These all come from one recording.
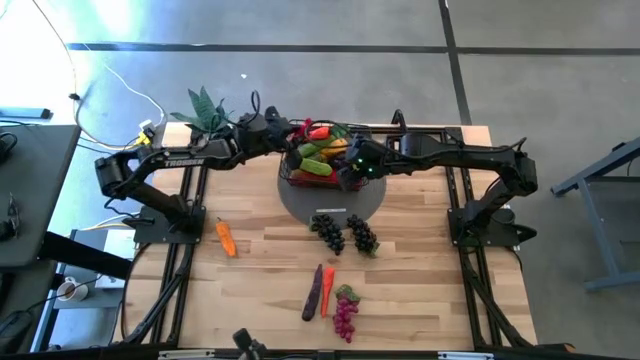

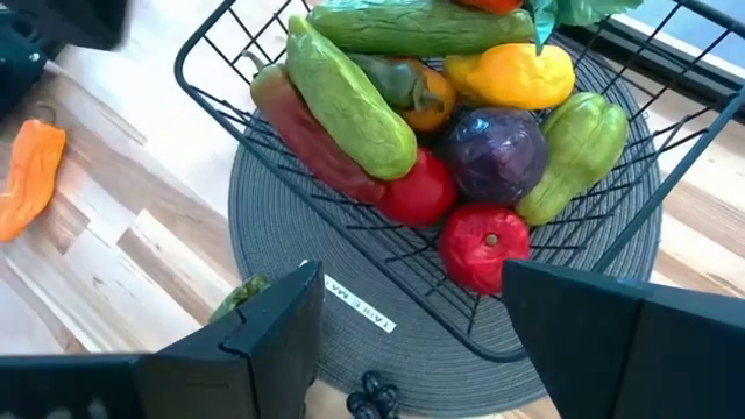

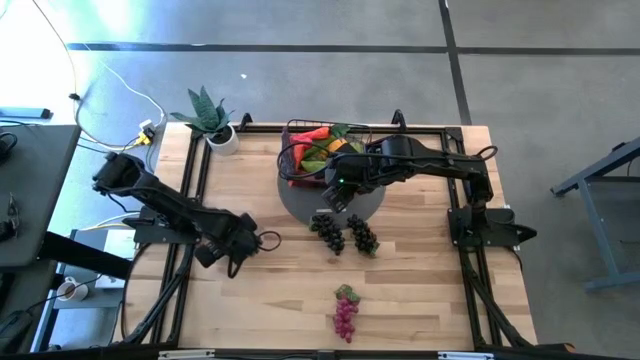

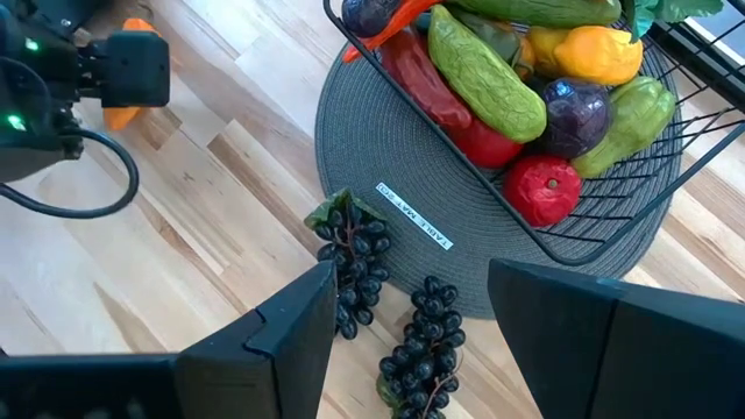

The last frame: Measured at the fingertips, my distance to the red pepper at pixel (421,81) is 9 inches.
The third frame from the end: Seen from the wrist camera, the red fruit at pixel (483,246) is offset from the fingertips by 2 inches to the right.
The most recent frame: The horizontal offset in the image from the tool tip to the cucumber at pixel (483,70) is 3 inches to the right.
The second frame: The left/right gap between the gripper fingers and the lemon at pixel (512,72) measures 3 inches to the right.
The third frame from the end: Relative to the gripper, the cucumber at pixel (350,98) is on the left.
